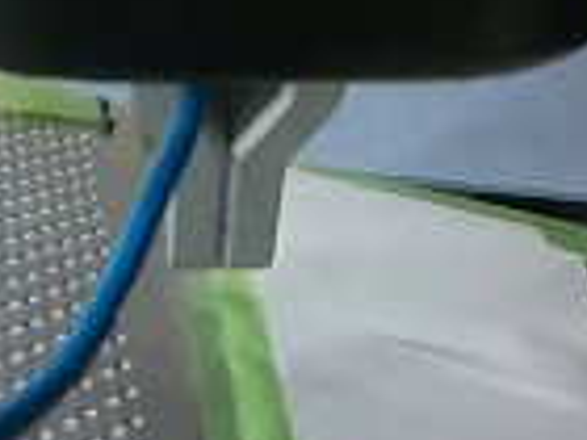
- How far from the camera would you say pixel x=115, y=169 is? Measure in centimetres. Tell me briefly.
- Roughly 73.2 centimeters.
- Depth check: which is nearer the camera, pixel x=262, y=370 or pixel x=333, y=282? Tell me briefly.
- The nearer one is pixel x=262, y=370.
- What distance separates pixel x=44, y=123 from the camera? Measure in centimetres. Tell me briefly.
- Estimated at 75.3 centimeters.
